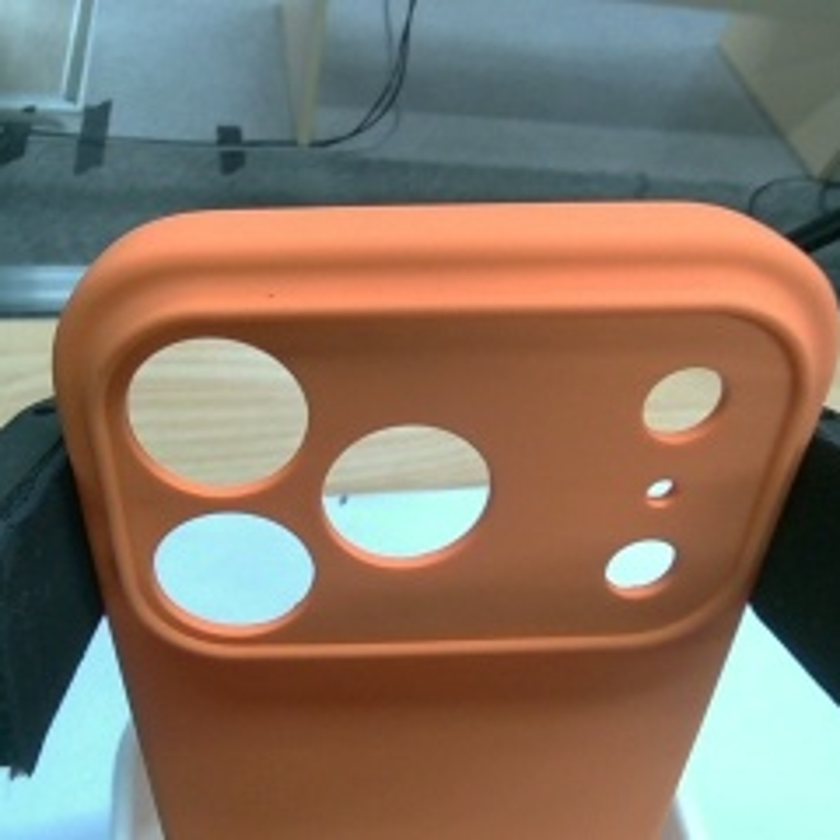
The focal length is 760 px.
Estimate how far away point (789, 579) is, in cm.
7.8
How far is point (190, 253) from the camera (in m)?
0.061
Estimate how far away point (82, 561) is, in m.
0.078
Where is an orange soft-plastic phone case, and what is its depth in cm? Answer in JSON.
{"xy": [470, 694], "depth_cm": 8.3}
